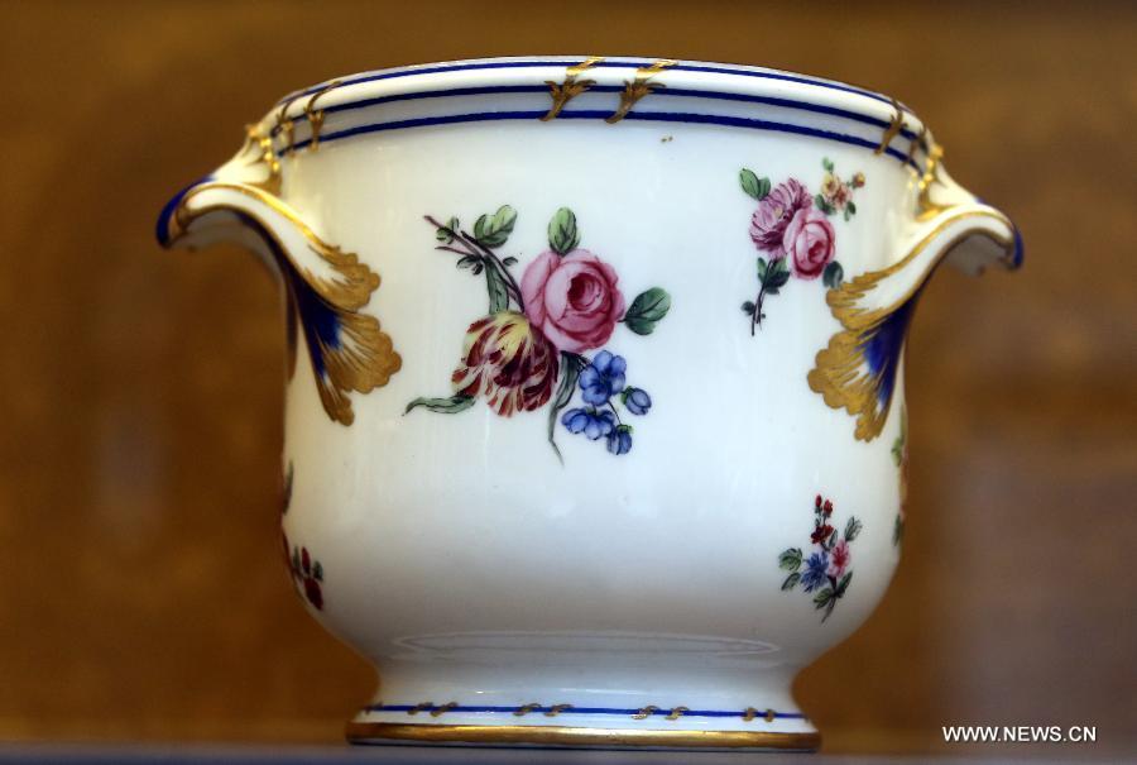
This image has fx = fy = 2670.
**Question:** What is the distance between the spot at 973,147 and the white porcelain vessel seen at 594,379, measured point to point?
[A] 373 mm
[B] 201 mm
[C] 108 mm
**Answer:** B

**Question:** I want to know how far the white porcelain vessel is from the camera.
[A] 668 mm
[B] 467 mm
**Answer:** B

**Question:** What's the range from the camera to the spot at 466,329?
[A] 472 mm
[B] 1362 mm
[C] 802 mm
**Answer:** A

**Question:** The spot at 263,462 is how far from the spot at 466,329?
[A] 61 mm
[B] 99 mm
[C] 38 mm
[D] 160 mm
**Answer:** D

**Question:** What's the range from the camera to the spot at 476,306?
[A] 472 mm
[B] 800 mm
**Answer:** A

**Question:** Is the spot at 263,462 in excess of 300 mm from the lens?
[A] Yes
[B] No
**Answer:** A

